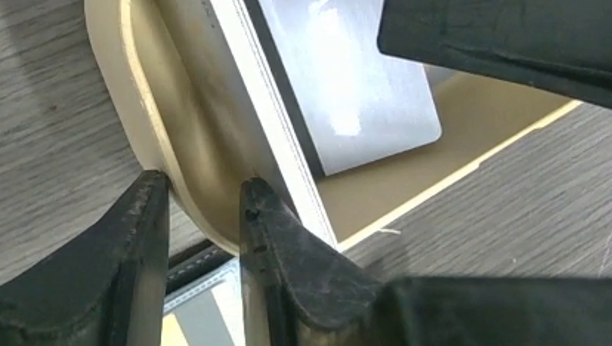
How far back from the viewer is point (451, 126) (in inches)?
8.15

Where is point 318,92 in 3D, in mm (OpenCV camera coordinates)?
(3, -23, 179)

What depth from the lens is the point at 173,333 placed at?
185mm

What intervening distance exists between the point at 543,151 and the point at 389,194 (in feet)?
0.371

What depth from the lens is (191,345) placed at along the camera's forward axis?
19.0 centimetres

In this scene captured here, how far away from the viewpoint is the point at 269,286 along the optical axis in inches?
3.32

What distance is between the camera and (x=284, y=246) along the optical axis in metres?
0.099

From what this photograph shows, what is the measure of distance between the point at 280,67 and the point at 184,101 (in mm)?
27

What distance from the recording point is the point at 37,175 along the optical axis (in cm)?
16.1

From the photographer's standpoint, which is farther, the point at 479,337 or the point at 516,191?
the point at 516,191

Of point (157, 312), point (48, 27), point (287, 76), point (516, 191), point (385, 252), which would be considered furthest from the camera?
point (516, 191)

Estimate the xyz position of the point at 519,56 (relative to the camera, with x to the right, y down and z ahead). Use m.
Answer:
(0.038, -0.021, 0.120)

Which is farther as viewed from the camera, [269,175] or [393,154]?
[393,154]

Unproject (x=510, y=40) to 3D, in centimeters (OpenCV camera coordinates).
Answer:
(3.6, -2.4, 11.9)

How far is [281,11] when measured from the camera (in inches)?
6.53

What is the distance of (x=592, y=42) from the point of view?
11.7 centimetres

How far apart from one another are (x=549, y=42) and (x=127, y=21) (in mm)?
80

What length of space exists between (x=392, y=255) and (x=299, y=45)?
0.322 ft

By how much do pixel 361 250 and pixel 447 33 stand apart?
122 mm

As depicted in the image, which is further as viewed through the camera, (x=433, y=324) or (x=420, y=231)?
(x=420, y=231)

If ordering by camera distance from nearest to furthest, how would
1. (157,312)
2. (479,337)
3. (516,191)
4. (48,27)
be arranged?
(479,337) < (157,312) < (48,27) < (516,191)

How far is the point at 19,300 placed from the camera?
7.3cm
